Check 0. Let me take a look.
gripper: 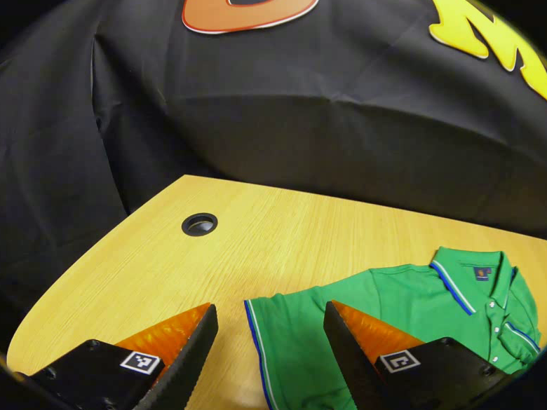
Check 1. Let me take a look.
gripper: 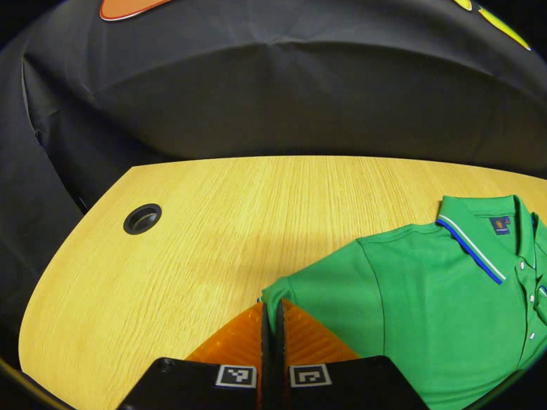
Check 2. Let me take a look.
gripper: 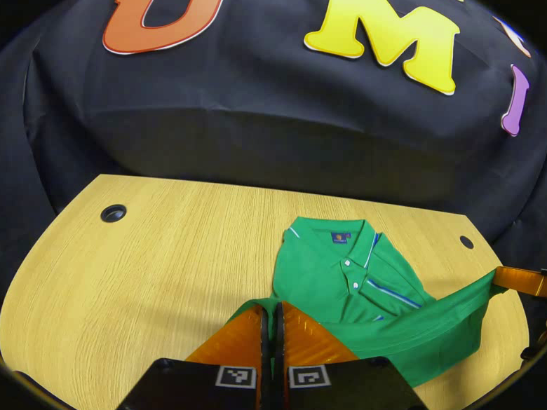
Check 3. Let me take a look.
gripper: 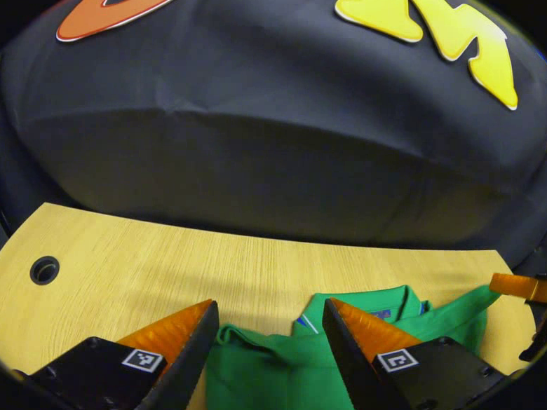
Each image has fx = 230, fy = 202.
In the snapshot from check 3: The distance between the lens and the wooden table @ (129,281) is 189mm.
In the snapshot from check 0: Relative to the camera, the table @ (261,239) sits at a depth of 263mm.
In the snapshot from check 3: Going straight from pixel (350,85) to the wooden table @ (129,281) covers 318mm.
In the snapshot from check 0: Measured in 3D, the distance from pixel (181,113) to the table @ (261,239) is 294mm.
